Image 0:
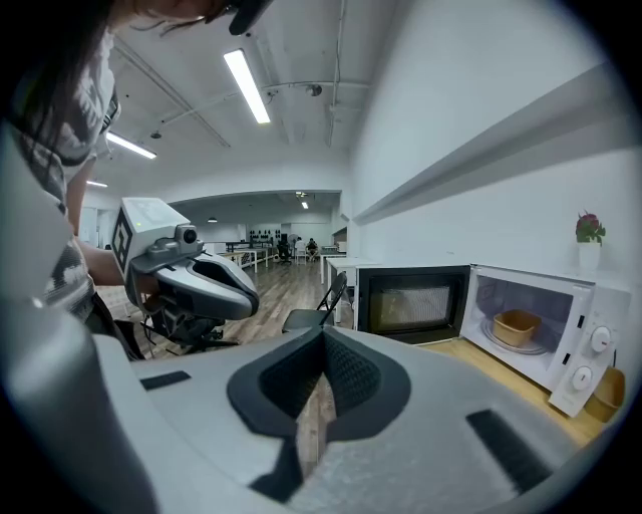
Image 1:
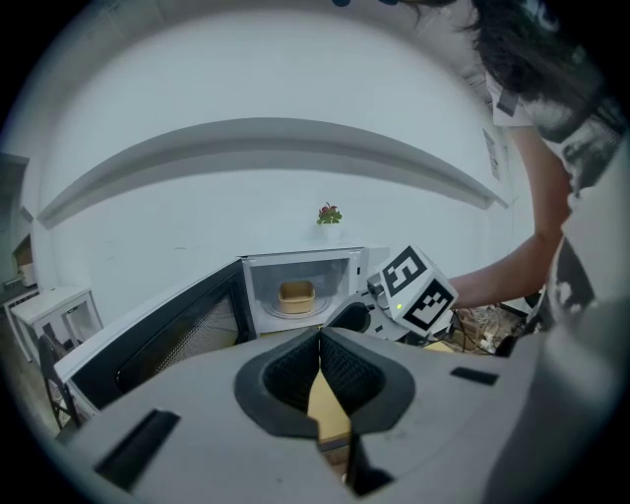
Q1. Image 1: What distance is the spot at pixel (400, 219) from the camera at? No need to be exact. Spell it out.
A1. Eighty-three centimetres.

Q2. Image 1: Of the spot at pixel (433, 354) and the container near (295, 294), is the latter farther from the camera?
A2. Yep.

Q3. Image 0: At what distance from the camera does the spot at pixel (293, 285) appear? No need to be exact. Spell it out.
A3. Three hundred fifty-nine centimetres.

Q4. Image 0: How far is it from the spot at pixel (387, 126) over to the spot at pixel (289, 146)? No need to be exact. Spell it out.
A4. Two hundred sixty-five centimetres.

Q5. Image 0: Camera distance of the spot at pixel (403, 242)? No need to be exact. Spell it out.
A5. One hundred thirty-eight centimetres.

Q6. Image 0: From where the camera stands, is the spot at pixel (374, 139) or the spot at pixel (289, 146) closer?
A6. The spot at pixel (374, 139).

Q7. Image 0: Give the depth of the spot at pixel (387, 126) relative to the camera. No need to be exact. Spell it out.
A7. One hundred nineteen centimetres.

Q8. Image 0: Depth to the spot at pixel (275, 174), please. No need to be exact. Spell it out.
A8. Three hundred twelve centimetres.

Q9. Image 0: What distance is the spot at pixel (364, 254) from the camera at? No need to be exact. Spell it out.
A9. Two hundred seventy-three centimetres.

